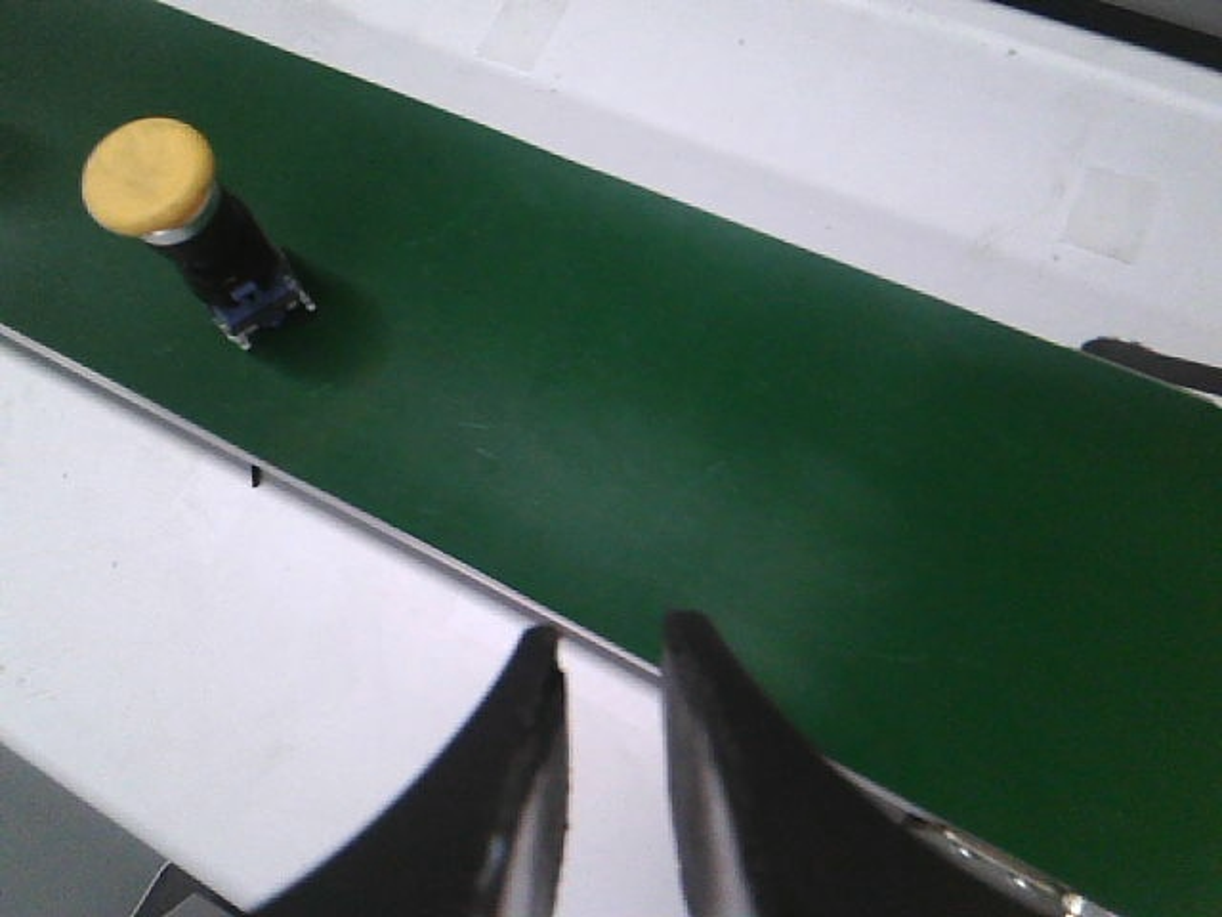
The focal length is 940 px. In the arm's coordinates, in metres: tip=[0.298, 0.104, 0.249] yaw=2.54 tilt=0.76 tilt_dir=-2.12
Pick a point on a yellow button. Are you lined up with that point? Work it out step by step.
Yellow button: at (149, 172)
Spot straight below the gripper: (657, 777)
Gap right in the image ≈ -0.137 m
Gap up in the image ≈ 0.158 m
Image right, in the arm's axes = (cos(yaw), sin(yaw)) = (cos(2.54), sin(2.54)) = (-0.824, 0.566)
Image up, in the arm's axes = (-sin(yaw), cos(yaw)) = (-0.566, -0.824)
Move = gap right * image right + gap up * image up = -0.137 * (-0.824, 0.566) + 0.158 * (-0.566, -0.824) = (0.023, -0.208) m
Goal = tip + move = (0.298, 0.104) + (0.023, -0.208) = (0.321, -0.104) m
Distance to move = sqrt(0.023^2 + (-0.208)^2) = 0.209 m
Lined up (within 0.02 m)? 0.209 >= 0.02, so no
